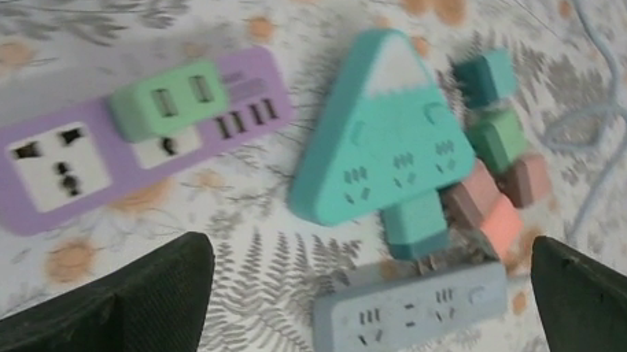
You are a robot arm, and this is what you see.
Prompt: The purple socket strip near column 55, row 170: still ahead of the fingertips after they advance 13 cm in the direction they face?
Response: no

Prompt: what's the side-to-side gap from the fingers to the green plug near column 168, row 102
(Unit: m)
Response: 0.088 m left

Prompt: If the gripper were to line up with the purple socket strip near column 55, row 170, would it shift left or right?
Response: left

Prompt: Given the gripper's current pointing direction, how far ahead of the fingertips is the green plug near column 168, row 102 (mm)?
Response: about 91 mm

